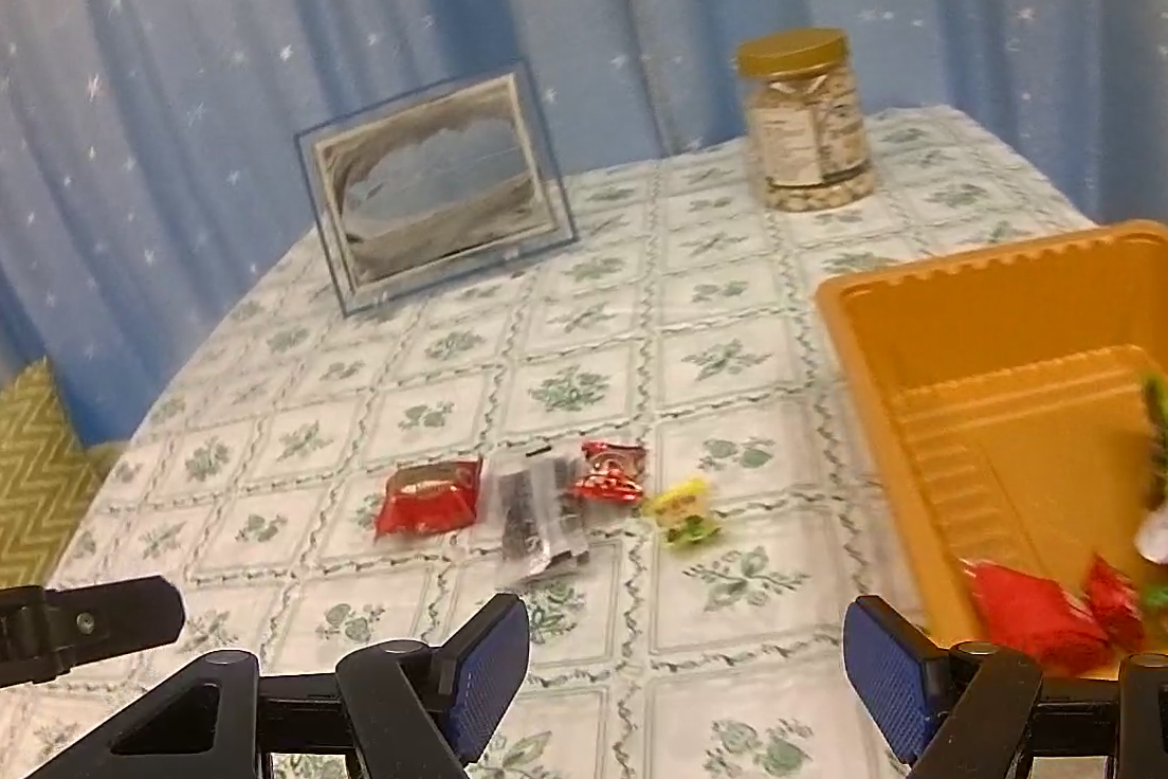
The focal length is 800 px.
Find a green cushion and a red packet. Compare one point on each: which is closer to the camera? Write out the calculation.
Green cushion: pixel (42, 484), depth ≈ 82.3 cm
Red packet: pixel (431, 499), depth ≈ 41.0 cm
Compare the depths: 41.0 < 82.3
Closer to the camera: red packet
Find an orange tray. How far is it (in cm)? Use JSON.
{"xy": [995, 369], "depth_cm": 41.8}
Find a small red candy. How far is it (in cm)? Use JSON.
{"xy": [1030, 613], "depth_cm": 24.7}
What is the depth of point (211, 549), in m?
0.45
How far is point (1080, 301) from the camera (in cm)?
40.2
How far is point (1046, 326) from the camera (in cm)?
40.8
